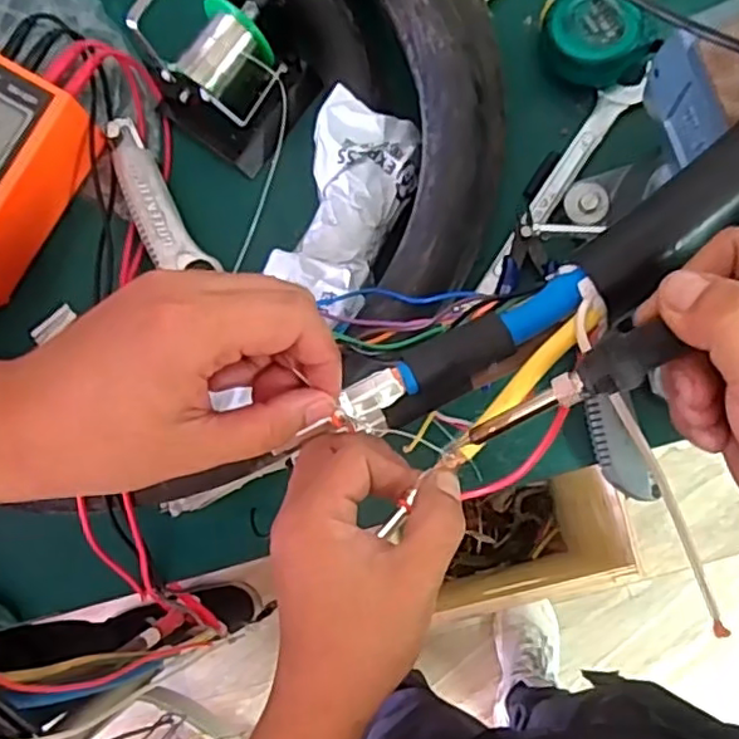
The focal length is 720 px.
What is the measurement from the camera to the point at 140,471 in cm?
28.7

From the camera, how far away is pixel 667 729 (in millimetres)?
450

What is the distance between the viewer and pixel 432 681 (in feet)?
3.963

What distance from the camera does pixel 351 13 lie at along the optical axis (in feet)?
1.726

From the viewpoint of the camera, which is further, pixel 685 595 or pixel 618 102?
pixel 685 595

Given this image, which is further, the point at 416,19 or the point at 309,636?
the point at 416,19

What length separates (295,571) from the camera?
285 millimetres

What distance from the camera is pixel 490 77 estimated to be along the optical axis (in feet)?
1.641

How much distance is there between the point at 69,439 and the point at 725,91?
0.361 m

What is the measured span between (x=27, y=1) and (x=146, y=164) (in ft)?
0.478

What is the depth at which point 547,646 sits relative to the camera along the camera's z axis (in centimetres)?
117.4

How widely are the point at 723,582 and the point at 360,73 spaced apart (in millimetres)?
1181

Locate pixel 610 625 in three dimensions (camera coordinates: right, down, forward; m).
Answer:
(0.445, 0.479, 1.269)

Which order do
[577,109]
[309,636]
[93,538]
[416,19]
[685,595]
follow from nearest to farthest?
[309,636], [93,538], [416,19], [577,109], [685,595]

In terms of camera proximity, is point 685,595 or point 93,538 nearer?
point 93,538

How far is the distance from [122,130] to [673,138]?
1.230ft

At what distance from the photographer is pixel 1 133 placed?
0.504 metres

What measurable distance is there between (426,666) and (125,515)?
36.98 inches

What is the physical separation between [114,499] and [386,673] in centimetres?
22.1

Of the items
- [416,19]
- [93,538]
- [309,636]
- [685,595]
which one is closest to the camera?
[309,636]

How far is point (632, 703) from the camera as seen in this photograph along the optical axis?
0.505 meters

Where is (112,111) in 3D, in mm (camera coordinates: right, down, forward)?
(-191, -185, 566)

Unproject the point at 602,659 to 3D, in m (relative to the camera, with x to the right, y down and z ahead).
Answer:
(0.433, 0.544, 1.266)
